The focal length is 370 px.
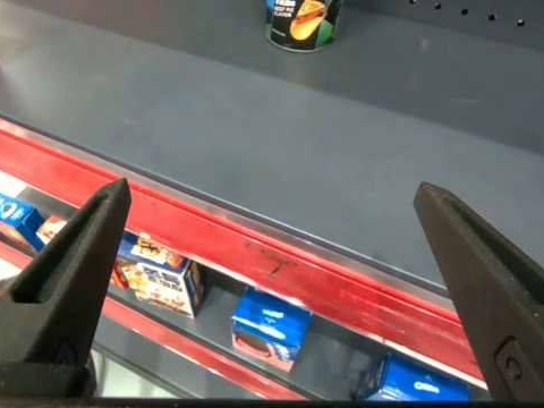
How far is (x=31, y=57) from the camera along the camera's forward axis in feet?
1.124

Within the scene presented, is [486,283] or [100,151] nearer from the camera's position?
[486,283]

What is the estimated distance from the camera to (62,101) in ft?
1.012

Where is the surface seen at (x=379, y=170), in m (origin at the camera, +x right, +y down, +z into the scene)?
(0.082, -0.026, 0.287)

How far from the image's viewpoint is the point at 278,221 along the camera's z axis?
0.253 metres

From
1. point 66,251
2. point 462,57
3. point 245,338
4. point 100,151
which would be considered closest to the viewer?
point 66,251

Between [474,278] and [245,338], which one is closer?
[474,278]

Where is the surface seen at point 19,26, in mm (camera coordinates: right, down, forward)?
(-269, -190, 375)

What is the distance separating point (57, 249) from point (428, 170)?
27.1cm

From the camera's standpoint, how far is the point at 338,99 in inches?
13.18

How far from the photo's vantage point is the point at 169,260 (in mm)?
487

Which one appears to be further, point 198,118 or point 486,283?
point 198,118

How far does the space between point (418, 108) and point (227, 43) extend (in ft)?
0.651

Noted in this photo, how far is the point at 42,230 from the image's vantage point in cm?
57.9

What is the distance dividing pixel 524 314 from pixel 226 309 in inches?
21.52

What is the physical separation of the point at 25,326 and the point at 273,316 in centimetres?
42.1

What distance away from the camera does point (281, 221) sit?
0.254m

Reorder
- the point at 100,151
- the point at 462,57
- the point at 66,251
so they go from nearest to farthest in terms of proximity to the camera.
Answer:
the point at 66,251, the point at 100,151, the point at 462,57

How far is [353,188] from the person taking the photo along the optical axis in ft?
0.902

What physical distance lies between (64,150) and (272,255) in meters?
0.185

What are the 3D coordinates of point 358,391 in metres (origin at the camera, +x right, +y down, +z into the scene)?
(0.119, 0.259, 0.516)

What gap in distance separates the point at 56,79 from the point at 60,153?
87mm

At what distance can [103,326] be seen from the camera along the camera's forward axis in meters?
0.928
